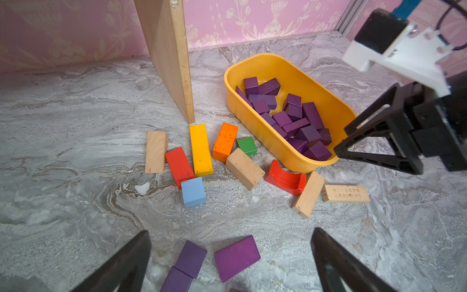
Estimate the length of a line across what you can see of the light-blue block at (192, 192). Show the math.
Real size ≈ 3.0 cm
Edge pixels: (182, 194), (204, 190)
Size in pixels = √((204 - 182)² + (194 - 190)²) = 22 px
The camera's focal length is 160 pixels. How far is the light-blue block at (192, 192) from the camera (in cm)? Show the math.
Depth = focal length · real size / size in pixels = 160 · 3.0 / 22 = 21.8 cm
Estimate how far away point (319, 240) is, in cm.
8.8
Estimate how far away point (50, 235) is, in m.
0.21
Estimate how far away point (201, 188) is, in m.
0.23
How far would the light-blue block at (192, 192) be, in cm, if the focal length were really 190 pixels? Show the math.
Depth = focal length · real size / size in pixels = 190 · 3.0 / 22 = 25.9 cm
